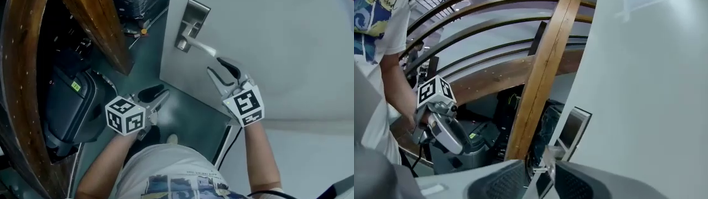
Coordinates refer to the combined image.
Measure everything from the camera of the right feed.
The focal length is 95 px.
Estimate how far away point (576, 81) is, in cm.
27.7
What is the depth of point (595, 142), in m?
0.155
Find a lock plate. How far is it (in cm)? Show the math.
Location: (572, 129)
Edge pixels: (564, 149), (583, 110)
Size in pixels = √((583 − 564)² + (149 − 110)²) = 43 px
Real size ≈ 10.6 cm
Depth = focal length × real size / size in pixels = 95 × 10.6 / 43 = 23.4 cm
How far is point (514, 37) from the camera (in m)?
1.509
